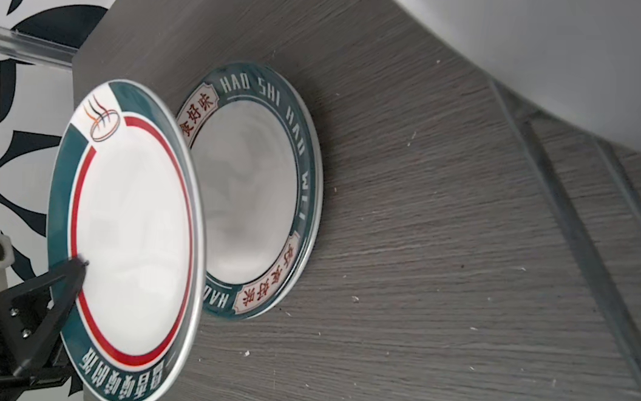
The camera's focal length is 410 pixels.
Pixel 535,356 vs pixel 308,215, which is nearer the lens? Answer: pixel 535,356
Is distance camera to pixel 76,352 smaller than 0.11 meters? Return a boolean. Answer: false
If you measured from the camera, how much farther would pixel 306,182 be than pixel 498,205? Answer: 0.043 meters
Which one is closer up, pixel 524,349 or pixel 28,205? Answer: pixel 524,349
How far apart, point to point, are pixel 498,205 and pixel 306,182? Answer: 0.107 meters
